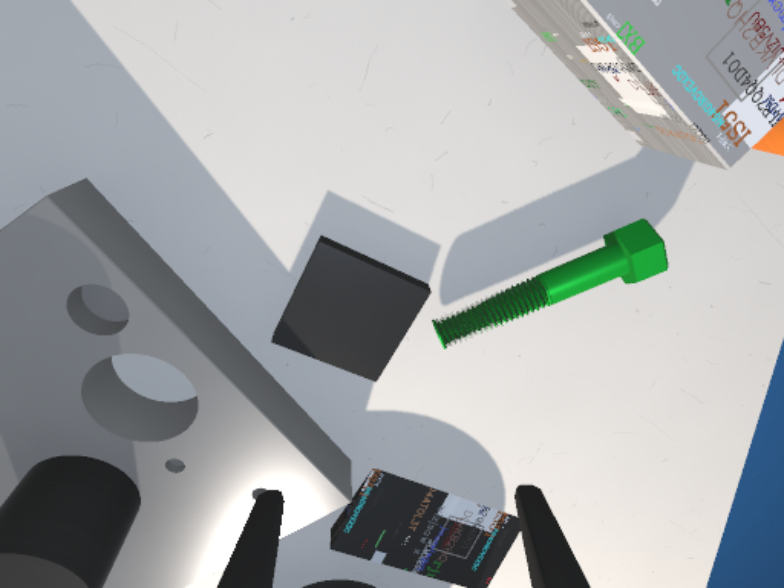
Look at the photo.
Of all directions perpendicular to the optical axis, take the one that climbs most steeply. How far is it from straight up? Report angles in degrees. 63°
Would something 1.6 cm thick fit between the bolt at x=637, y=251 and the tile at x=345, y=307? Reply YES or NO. NO
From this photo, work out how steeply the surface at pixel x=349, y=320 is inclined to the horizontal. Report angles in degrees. 0°
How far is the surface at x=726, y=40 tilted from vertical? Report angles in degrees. 90°
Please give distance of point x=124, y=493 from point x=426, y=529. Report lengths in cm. 17.2 cm
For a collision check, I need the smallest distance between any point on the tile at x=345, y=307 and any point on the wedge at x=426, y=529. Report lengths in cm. 6.8 cm
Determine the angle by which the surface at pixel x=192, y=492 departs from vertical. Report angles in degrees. 90°
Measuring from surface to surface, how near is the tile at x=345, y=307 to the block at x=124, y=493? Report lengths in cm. 1.7 cm
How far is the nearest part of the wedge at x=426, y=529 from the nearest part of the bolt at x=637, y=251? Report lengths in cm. 9.7 cm
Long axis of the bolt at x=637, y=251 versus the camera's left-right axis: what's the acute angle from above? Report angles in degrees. 24°
